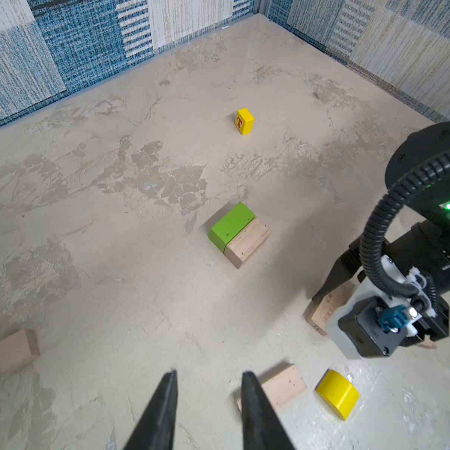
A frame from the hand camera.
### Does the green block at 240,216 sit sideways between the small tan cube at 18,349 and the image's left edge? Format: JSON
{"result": "no"}

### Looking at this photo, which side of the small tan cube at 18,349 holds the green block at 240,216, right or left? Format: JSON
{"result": "right"}

